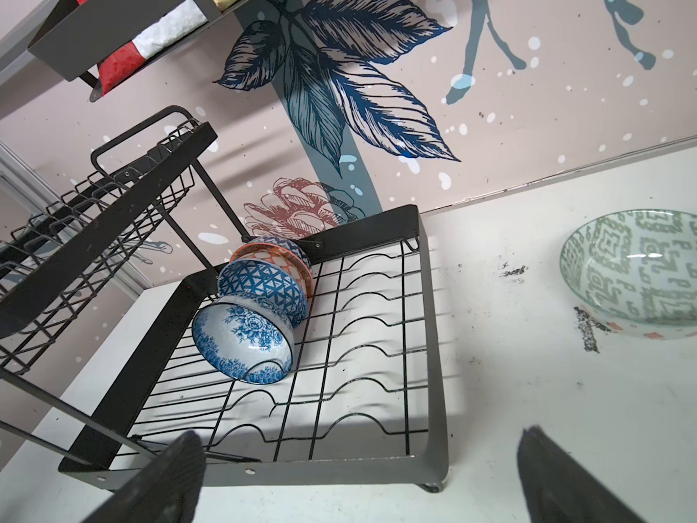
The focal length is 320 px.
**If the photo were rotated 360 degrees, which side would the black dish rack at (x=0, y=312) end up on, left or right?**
left

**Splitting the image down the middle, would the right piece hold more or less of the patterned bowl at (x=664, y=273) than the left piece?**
more

